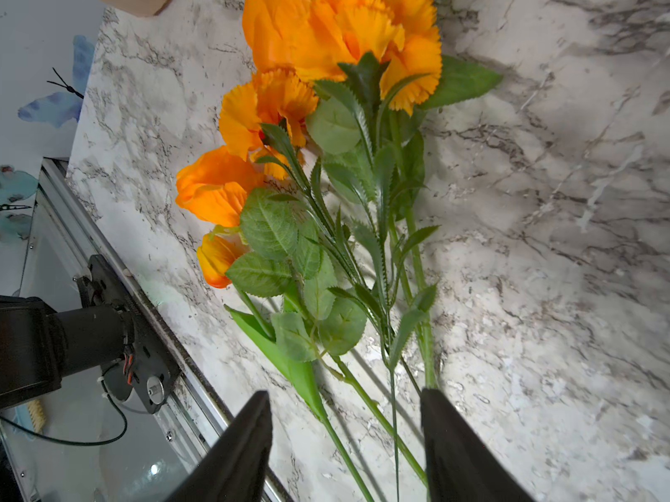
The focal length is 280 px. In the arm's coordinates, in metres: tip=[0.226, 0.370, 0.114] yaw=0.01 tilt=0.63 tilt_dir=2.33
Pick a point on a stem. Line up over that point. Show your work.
Stem: pixel (352, 380)
Spot straight below the gripper: (396, 344)
Gap right in the image ~ -0.038 m
Gap up in the image ~ -0.038 m
Image right, in the arm's axes = (cos(yaw), sin(yaw)) = (cos(0.01), sin(0.01)) = (1.000, 0.010)
Image up, in the arm's axes = (-sin(yaw), cos(yaw)) = (-0.010, 1.000)
Move = gap right * image right + gap up * image up = -0.038 * (1.000, 0.010) + (-0.038) * (-0.010, 1.000) = (-0.038, -0.038) m
New position = tip + move = (0.226, 0.370) + (-0.038, -0.038) = (0.188, 0.332) m
Length of the move = sqrt((-0.038)**2 + (-0.038)**2) = 0.054 m
Already lined up (within 0.02 m)? 0.054 >= 0.02, so no
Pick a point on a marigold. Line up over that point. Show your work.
Marigold: pixel (215, 183)
Spot straight below the gripper: (396, 344)
Gap right in the image ~ -0.131 m
Gap up in the image ~ 0.093 m
Image right, in the arm's axes = (cos(yaw), sin(yaw)) = (cos(0.01), sin(0.01)) = (1.000, 0.010)
Image up, in the arm's axes = (-sin(yaw), cos(yaw)) = (-0.010, 1.000)
Move = gap right * image right + gap up * image up = -0.131 * (1.000, 0.010) + 0.093 * (-0.010, 1.000) = (-0.132, 0.092) m
New position = tip + move = (0.226, 0.370) + (-0.132, 0.092) = (0.094, 0.462) m
Length of the move = sqrt((-0.132)**2 + 0.092**2) = 0.161 m
Already lined up (within 0.02 m)? 0.161 >= 0.02, so no
